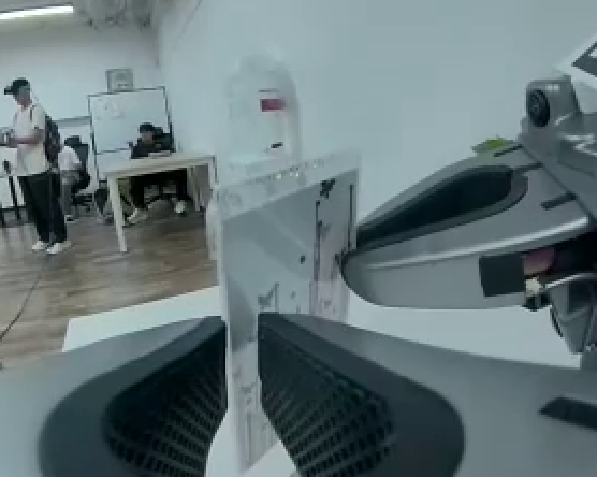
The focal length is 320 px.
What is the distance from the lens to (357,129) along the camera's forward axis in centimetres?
114.5

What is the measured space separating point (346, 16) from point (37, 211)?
9.923ft

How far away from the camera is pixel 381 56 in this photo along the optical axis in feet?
3.087

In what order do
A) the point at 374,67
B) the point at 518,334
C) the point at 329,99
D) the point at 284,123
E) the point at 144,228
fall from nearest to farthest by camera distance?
the point at 518,334, the point at 374,67, the point at 329,99, the point at 284,123, the point at 144,228

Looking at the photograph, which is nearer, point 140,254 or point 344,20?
point 344,20

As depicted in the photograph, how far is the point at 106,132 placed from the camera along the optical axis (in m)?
3.801

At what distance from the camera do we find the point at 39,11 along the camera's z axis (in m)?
2.378

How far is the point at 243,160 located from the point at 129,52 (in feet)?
14.033

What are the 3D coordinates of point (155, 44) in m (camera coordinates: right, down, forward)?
(-2.172, -2.994, 4.123)

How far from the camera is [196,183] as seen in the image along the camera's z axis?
343.4 cm

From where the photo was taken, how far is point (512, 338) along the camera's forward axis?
0.422 meters

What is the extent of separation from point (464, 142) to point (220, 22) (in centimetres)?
189.6

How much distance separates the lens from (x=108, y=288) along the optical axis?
2004 millimetres

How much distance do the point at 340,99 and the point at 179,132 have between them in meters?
3.227

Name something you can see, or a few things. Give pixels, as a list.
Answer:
- white card (284,265)

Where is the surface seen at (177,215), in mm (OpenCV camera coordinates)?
(-1335, -222, 3451)

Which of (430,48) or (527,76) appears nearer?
(527,76)

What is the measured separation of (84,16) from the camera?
3361 mm
